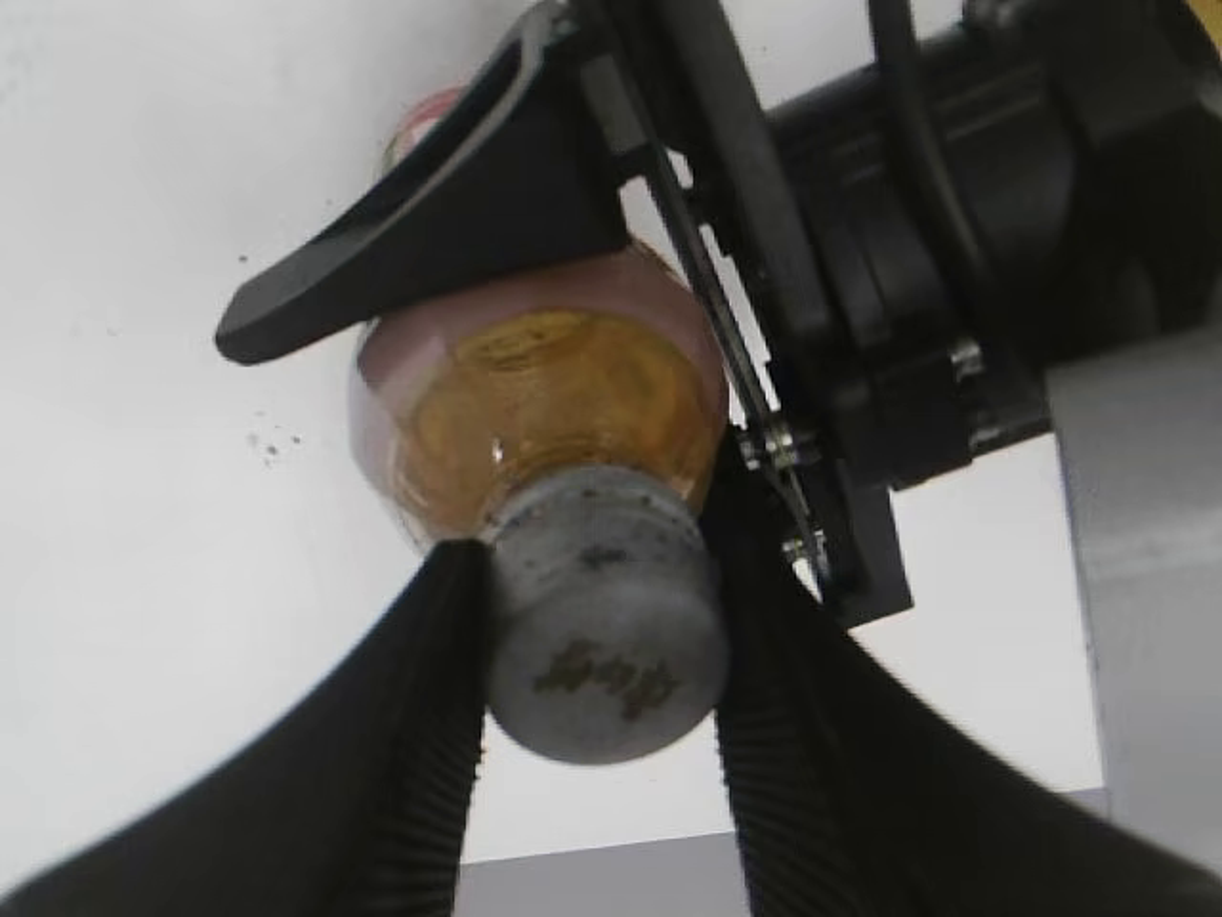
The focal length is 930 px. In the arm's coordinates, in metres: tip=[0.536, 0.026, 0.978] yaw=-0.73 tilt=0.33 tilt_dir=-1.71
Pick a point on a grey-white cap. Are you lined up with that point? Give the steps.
Grey-white cap: pixel (608, 640)
Where the gripper would land: (606, 619)
Gap right in the image ≈ -0.003 m
Gap up in the image ≈ 0.015 m, ignoring height (the point only appears below the landing spot because of the viewpoint)
Image right, in the arm's axes = (cos(yaw), sin(yaw)) = (cos(-0.73), sin(-0.73)) = (0.745, -0.667)
Image up, in the arm's axes = (-sin(yaw), cos(yaw)) = (0.667, 0.745)
Move = gap right × image right + gap up × image up = -0.003 × (0.745, -0.667) + 0.015 × (0.667, 0.745) = (0.008, 0.013) m
Target = tip + move = (0.536, 0.026) + (0.008, 0.013) = (0.544, 0.039) m
Distance to move = √(0.008² + 0.013²) = 0.015 m
Lined up (within 0.02 m)? 0.015 < 0.02, so yes
